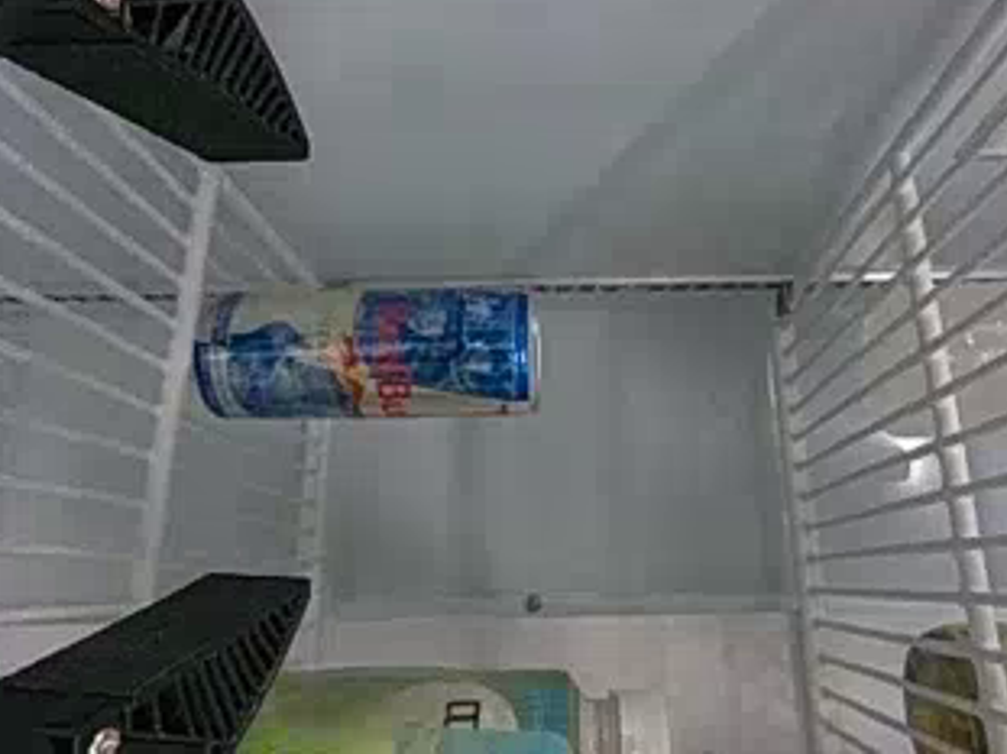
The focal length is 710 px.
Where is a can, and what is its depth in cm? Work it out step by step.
Location: (335, 354)
Endpoints: (195, 352), (535, 352)
Size in the image = 535 − 195 = 340 px
Actual size ≈ 13.1 cm
Depth = focal length × actual size / size in the image = 710 × 13.1 / 340 = 27.4 cm
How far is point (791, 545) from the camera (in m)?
0.40
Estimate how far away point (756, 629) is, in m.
0.39
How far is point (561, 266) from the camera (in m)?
0.41
